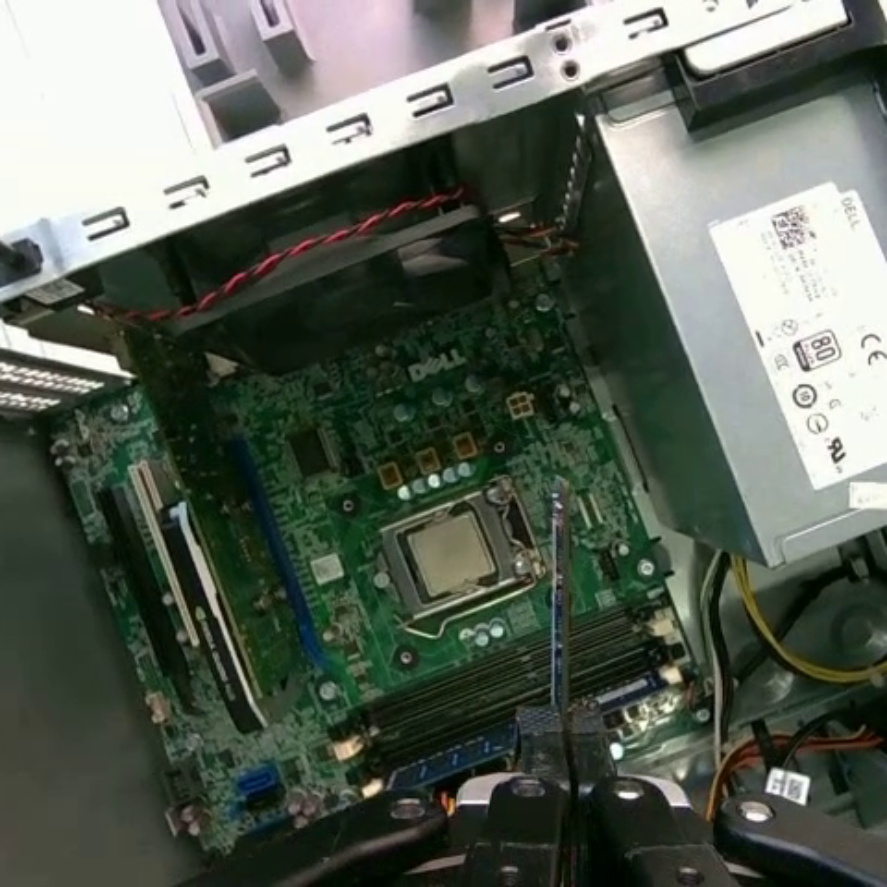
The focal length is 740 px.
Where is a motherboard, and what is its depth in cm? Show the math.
Position in the image: (318, 536)
Edge pixels: (113, 606), (628, 481)
Size in the image = √((628 - 113)² + (606 - 481)²) = 530 px
Real size ≈ 24.5 cm
Distance from the camera = focal length · real size / size in the image = 740 · 24.5 / 530 = 34.2 cm
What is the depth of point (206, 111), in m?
0.320
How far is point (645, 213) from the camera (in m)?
0.202
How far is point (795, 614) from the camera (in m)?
0.346
